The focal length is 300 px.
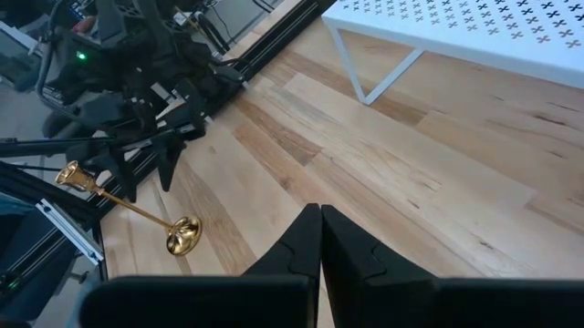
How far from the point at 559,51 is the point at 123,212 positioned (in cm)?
66.5

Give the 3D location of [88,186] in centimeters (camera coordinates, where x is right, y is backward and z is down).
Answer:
(-24.2, -34.9, 2.4)

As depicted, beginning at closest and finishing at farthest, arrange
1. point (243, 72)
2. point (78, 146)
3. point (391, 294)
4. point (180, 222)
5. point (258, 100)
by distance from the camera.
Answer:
point (391, 294) < point (78, 146) < point (180, 222) < point (258, 100) < point (243, 72)

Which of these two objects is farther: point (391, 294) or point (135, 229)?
point (135, 229)

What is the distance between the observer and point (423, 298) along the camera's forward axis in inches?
1.46

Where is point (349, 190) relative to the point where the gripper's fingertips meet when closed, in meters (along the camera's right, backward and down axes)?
(0.062, -0.269, 0.013)

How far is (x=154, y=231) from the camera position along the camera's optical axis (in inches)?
20.12

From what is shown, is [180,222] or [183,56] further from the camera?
[183,56]

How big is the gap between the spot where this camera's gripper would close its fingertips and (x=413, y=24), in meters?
0.23

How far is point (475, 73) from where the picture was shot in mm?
388

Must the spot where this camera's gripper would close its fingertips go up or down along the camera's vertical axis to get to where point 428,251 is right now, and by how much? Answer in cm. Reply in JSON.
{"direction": "down", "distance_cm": 6.7}

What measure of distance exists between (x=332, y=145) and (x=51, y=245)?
24.33 inches

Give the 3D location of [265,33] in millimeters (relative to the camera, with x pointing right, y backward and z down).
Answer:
(-66, -711, -319)

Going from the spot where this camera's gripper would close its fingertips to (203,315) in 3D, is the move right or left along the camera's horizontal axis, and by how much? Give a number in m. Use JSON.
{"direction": "left", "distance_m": 0.021}

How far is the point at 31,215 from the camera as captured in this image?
1423 mm

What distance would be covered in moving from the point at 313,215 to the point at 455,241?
0.851ft

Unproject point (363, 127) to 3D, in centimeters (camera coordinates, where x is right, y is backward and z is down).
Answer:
(10.2, -42.5, -5.6)

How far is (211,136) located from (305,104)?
0.676 ft

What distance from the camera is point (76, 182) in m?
0.34

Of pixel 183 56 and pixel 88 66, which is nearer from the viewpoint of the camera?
pixel 88 66

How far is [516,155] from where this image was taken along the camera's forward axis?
30.9 centimetres

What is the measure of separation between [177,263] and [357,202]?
285mm

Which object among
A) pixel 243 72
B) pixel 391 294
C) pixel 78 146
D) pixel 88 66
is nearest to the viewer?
pixel 391 294

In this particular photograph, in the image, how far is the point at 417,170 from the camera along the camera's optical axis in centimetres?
35.1

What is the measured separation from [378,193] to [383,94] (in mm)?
167

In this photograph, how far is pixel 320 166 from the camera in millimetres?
422

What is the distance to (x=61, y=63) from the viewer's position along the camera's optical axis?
366mm
